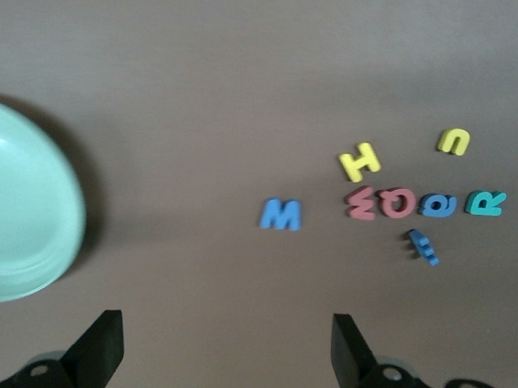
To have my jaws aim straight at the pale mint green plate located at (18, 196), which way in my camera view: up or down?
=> Head up to aim at the pale mint green plate.
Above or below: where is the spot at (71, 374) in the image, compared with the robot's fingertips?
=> In the image, the spot at (71, 374) is below the robot's fingertips.
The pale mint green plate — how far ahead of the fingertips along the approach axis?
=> About 179 mm.
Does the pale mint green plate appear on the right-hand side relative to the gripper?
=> Nope
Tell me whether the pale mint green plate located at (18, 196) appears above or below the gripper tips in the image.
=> In the image, the pale mint green plate located at (18, 196) is above the gripper tips.
